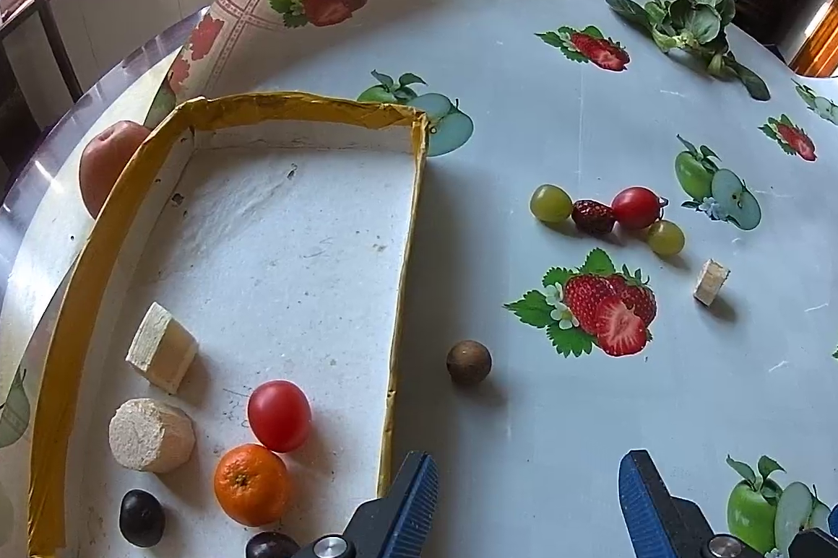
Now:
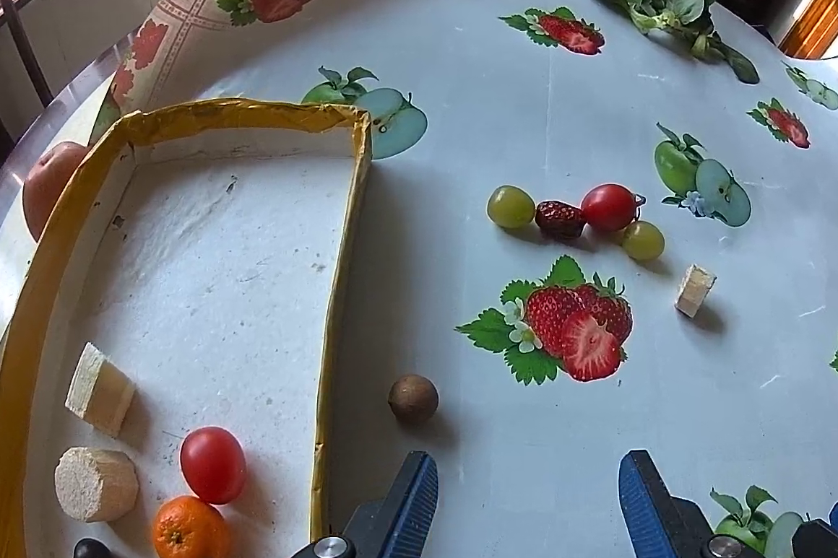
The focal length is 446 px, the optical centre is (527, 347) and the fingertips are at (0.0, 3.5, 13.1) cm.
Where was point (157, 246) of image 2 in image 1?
[218, 222]
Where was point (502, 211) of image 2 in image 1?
[543, 207]
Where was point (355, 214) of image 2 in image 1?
[418, 203]
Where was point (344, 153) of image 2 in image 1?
[399, 149]
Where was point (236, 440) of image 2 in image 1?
[303, 394]
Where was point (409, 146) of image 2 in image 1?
[457, 147]
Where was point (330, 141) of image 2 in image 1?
[386, 138]
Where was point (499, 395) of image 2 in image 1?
[542, 365]
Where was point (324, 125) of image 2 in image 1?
[383, 123]
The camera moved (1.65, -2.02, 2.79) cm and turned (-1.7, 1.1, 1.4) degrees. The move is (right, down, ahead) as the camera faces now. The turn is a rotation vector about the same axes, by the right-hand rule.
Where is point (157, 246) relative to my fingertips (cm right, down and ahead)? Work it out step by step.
Match in image 1: (218, 222)
Lens distortion: too large to triangulate
Depth ~ 18.6 cm
Right of the camera ~ -21.4 cm
Down from the camera ~ -5.8 cm
From the fingertips = (right, down, depth) - fingertips = (-21.4, -5.8, 18.6) - (0.0, 3.5, 13.1) = (-21.4, -9.3, 5.5) cm
Between the fingers? no
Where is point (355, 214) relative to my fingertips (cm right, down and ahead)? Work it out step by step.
Match in image 1: (418, 203)
Lens distortion: too large to triangulate
Depth ~ 19.7 cm
Right of the camera ~ -8.3 cm
Down from the camera ~ -6.4 cm
From the fingertips = (right, down, depth) - fingertips = (-8.3, -6.4, 19.7) - (0.0, 3.5, 13.1) = (-8.3, -9.9, 6.6) cm
Between the fingers? no
